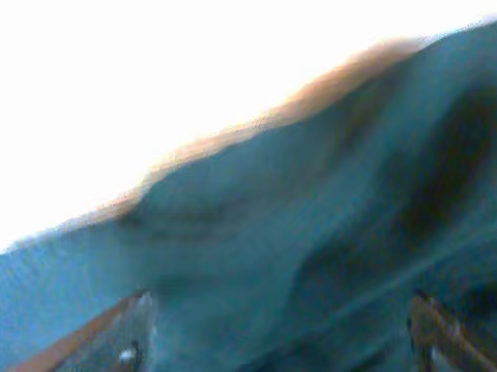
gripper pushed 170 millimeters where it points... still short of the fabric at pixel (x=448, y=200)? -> No.
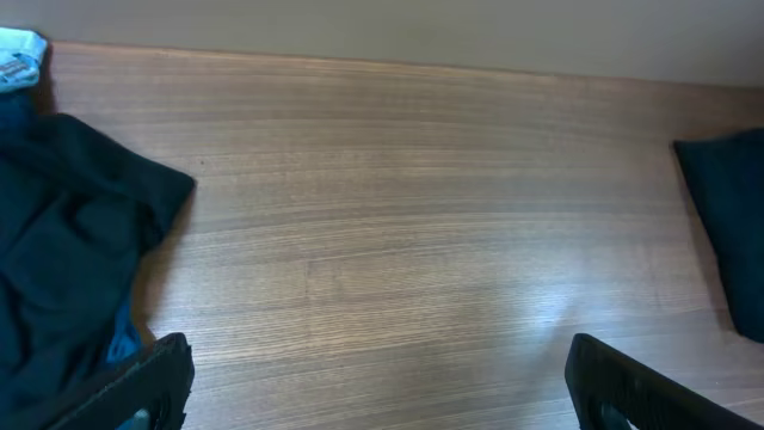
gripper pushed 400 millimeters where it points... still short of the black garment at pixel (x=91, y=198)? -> No.
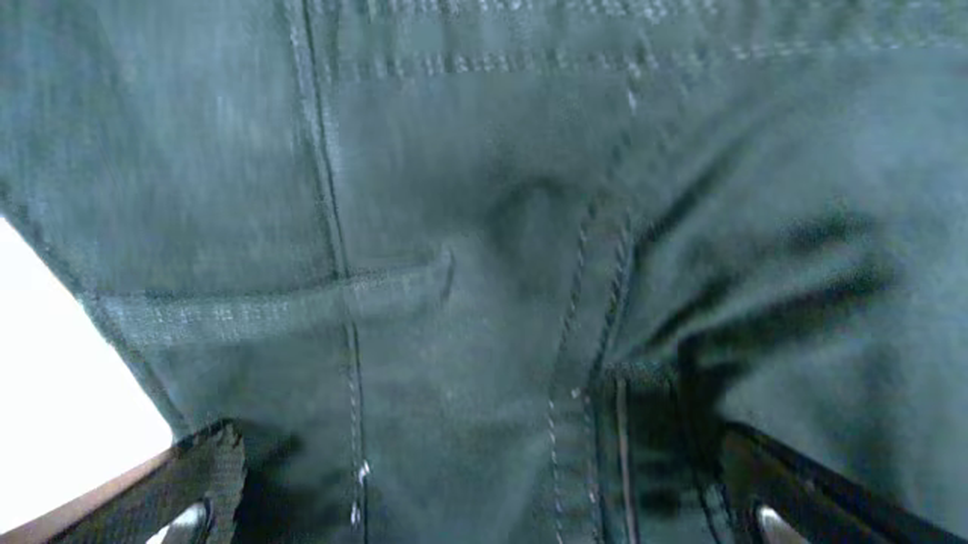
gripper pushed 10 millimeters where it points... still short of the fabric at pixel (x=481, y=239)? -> Yes.
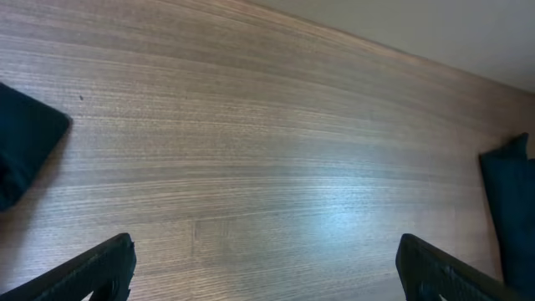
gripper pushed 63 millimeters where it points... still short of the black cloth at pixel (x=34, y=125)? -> Yes.
